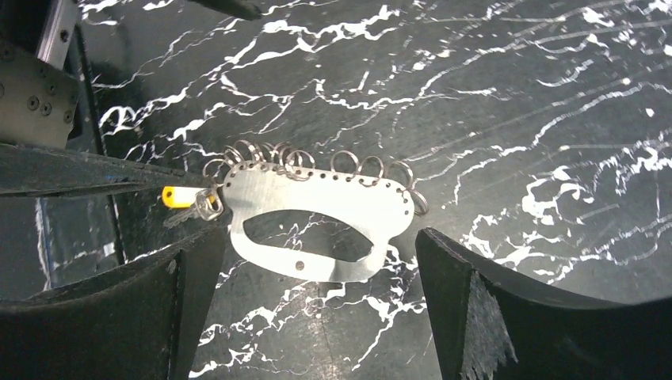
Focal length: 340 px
**how far is the surface at (497,170) from the surface at (104,119) in real life
A. 342 mm B. 3137 mm C. 1499 mm D. 717 mm**
A. 342 mm

**The surface at (393,109) is how far from the camera?
A. 179 mm B. 269 mm**
B. 269 mm

**How far does the camera sit from the surface at (356,90)?
A. 483 mm B. 277 mm C. 843 mm D. 159 mm**
B. 277 mm

**Let me check the distance from the surface at (320,236) to the surface at (281,209).
A. 90 mm B. 58 mm C. 38 mm**
C. 38 mm

**Based on this photo, what's the distance between the surface at (188,24) and the surface at (356,90)?
A. 557 mm B. 177 mm C. 314 mm**
B. 177 mm

**Say which is nearer to the lens: the surface at (104,119) or the surface at (497,170).
A. the surface at (104,119) B. the surface at (497,170)**
B. the surface at (497,170)

